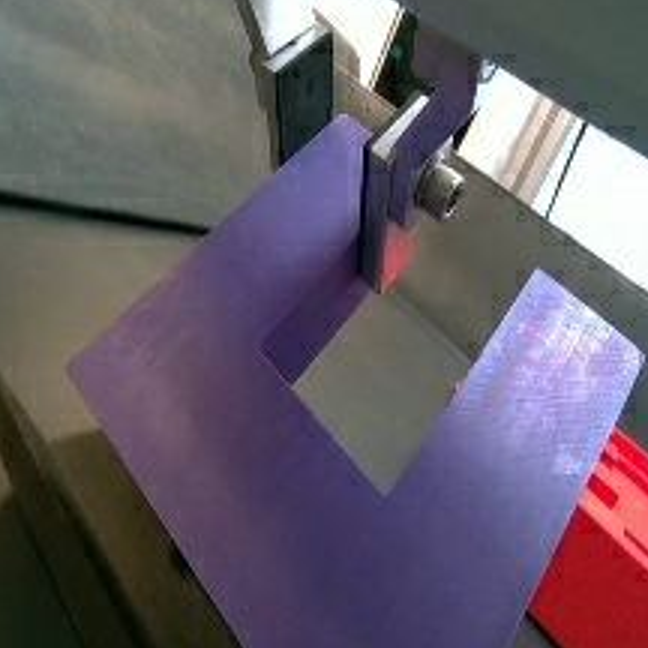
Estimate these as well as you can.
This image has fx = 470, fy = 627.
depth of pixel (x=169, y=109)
approximately 36.1 centimeters
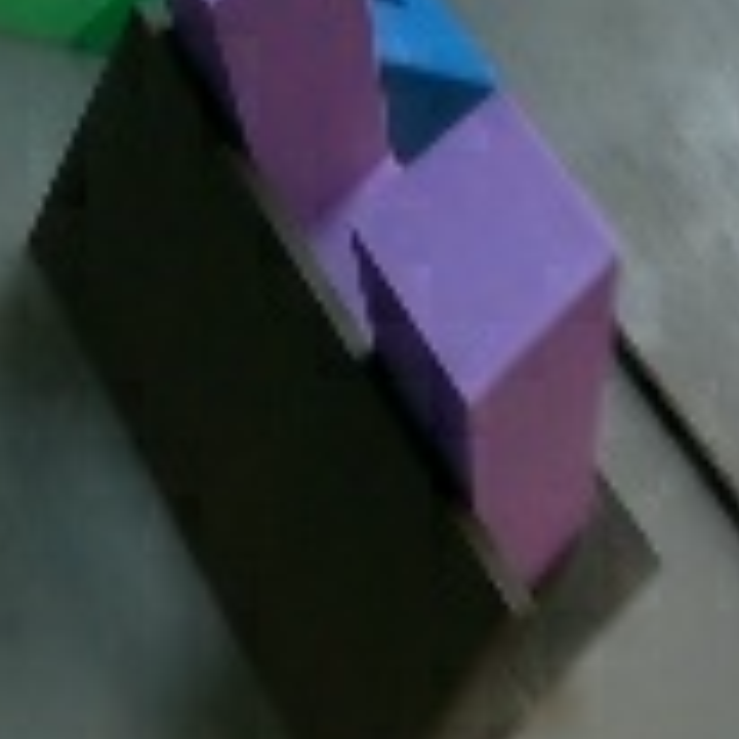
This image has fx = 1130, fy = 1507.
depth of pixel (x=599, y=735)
approximately 26.9 centimeters
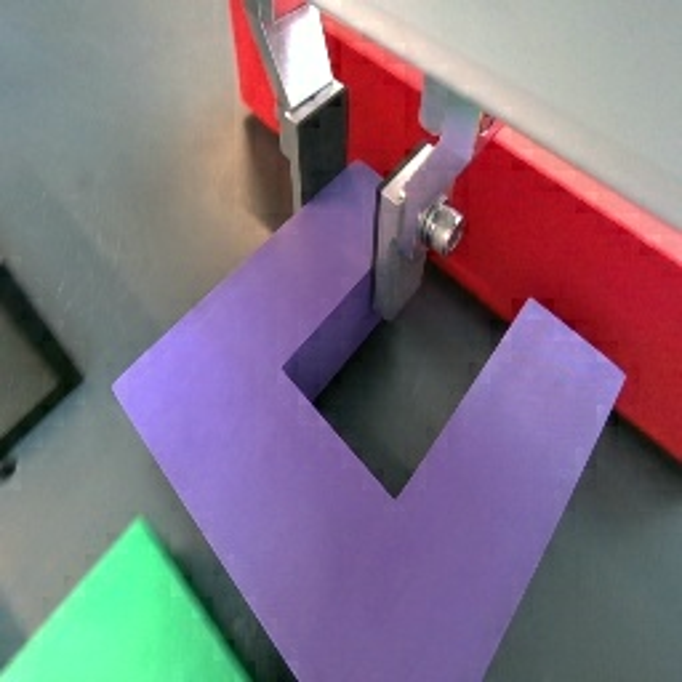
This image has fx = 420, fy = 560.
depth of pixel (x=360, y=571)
approximately 10.1 centimeters
